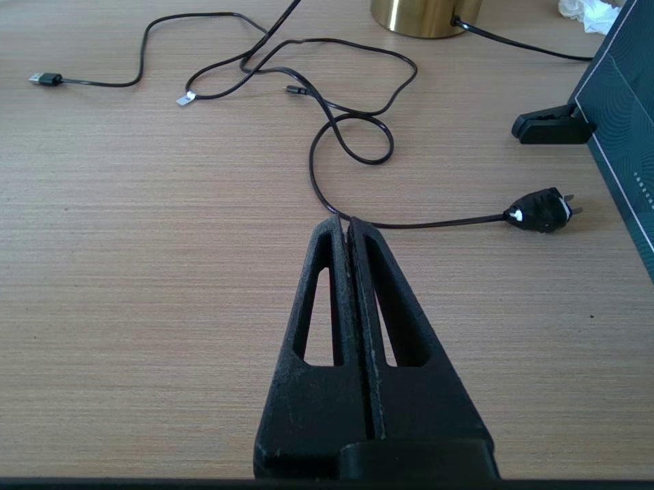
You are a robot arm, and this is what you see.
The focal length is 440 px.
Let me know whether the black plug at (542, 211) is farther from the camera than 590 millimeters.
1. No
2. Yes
1. No
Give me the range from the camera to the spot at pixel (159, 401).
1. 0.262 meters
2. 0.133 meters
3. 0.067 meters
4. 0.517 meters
1. 0.262 meters
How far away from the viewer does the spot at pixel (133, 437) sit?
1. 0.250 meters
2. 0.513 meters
1. 0.250 meters
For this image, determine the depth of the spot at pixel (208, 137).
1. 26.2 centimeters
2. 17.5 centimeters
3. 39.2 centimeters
3. 39.2 centimeters
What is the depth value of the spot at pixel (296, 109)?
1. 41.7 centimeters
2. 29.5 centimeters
1. 41.7 centimeters
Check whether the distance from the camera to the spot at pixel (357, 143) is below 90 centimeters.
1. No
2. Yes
2. Yes
